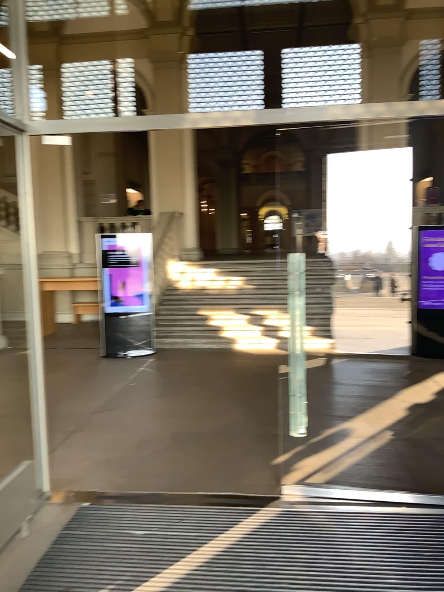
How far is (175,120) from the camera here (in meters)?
2.99

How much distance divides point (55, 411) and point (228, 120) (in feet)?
10.5

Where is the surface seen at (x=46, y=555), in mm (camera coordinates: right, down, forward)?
(-901, 1369, 2535)

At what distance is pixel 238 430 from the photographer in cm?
420

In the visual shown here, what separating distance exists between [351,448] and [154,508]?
160cm

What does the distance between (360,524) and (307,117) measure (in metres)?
2.29

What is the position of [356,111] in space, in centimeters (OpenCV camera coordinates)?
(75, -99, 274)

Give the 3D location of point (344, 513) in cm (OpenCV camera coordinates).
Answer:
(72, 130, 286)

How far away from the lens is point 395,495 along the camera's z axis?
9.91ft

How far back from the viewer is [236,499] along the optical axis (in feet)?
10.0

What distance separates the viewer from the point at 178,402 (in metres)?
4.98

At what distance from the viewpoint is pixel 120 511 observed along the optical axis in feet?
9.66

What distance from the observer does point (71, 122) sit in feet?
9.66

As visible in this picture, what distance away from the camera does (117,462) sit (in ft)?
11.8

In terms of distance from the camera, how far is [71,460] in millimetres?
3631

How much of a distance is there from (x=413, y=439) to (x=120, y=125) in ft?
10.4

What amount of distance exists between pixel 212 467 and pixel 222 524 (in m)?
0.72
